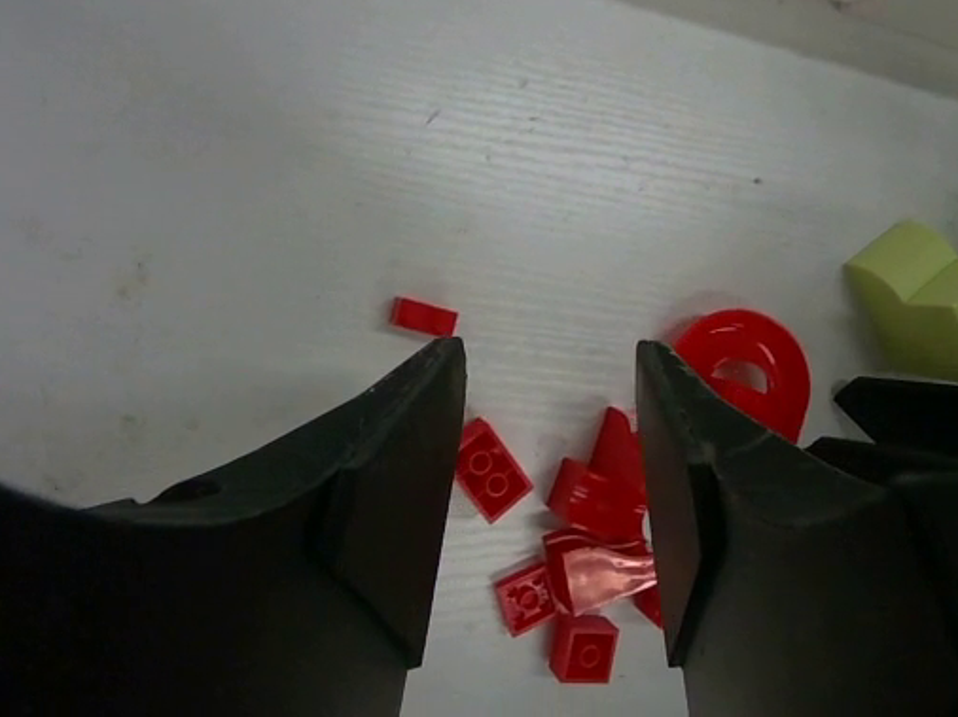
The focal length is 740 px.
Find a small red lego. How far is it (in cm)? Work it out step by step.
Position in the image: (587, 640)
Edges: (578, 681), (590, 616)
Size in pixels = √((590 − 578)² + (681 − 616)²) = 66 px
True size ≈ 1.9 cm
Distance = focal length × true size ÷ size in pixels = 740 × 1.9 ÷ 66 = 21.3 cm
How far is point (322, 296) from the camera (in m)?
0.193
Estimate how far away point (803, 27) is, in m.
0.256
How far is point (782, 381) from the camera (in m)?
0.237
